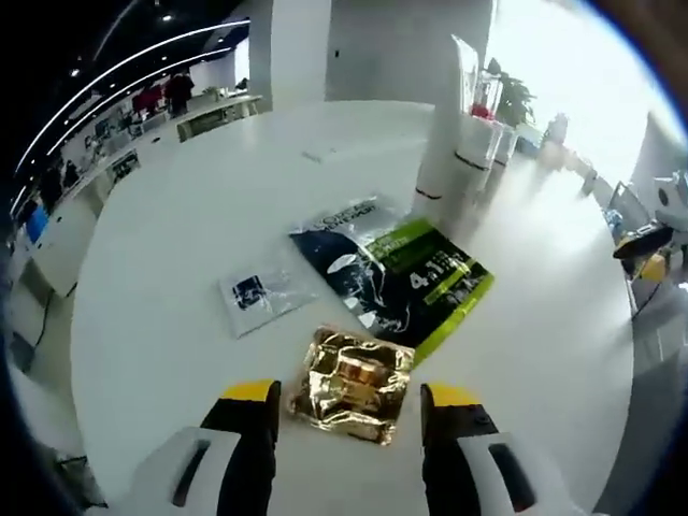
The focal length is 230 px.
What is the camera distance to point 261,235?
7.90 inches

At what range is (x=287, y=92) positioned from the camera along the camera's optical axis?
1.692 meters

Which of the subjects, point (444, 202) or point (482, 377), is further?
point (444, 202)

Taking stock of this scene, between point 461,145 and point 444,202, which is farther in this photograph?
point 444,202

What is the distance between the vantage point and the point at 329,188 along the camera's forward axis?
25.3 centimetres

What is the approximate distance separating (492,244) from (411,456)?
215mm

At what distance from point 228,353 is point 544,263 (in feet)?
1.083

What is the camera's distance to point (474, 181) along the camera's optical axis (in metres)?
0.153

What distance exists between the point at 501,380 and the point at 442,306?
7.3 centimetres

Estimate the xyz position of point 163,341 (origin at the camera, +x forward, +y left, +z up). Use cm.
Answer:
(13.0, 14.9, -4.7)

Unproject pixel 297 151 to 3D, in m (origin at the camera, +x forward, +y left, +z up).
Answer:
(0.337, 0.094, 0.224)

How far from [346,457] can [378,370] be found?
0.183ft

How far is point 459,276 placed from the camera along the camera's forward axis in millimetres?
175

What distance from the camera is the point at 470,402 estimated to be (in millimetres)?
78

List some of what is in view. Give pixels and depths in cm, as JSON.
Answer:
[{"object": "white worktop", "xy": [161, 323], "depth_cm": 13.9}, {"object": "gold foil sachet", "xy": [350, 385], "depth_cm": 11.7}]

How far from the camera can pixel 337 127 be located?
0.443m

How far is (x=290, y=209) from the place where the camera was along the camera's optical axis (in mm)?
227

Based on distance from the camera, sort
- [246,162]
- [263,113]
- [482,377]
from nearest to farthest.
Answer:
[482,377]
[246,162]
[263,113]
